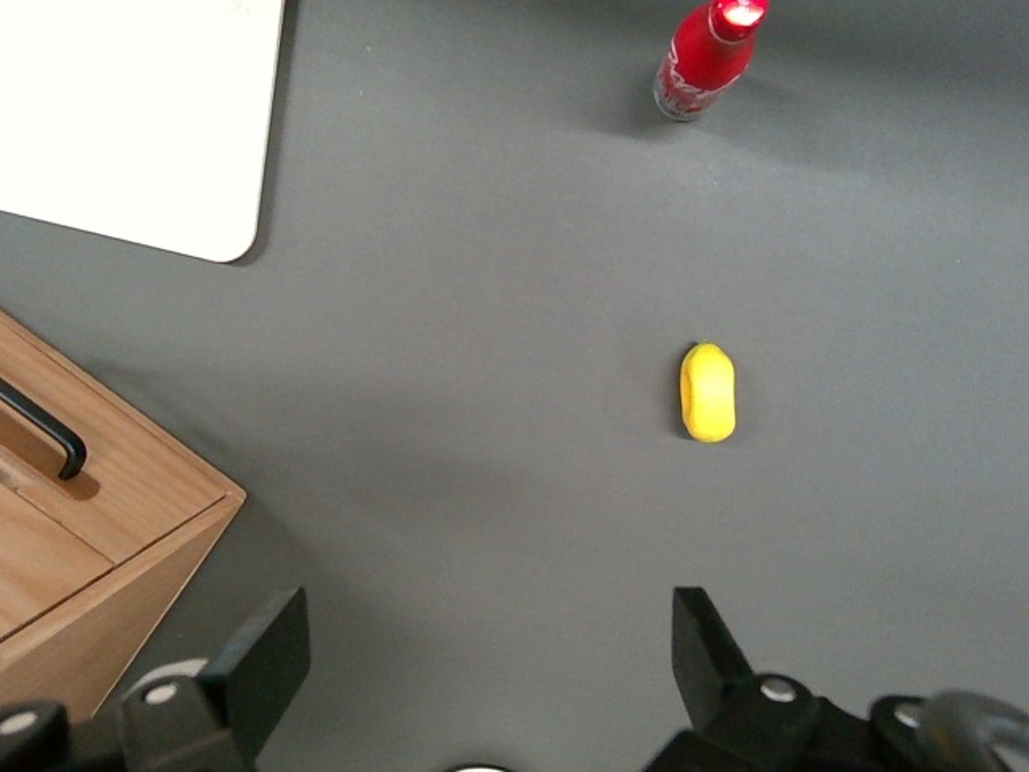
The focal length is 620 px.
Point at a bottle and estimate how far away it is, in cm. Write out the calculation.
Pixel: (713, 44)
Edge pixels: (674, 39), (743, 70)
Apparent size = sqrt((743 - 674)^2 + (70 - 39)^2) = 76 px
Physical size ≈ 4.8 cm
Depth = focal length * physical size / apparent size = 620 * 4.8 / 76 = 39.2 cm
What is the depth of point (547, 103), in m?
0.514
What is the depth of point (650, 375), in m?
0.557
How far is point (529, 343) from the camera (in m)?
0.559
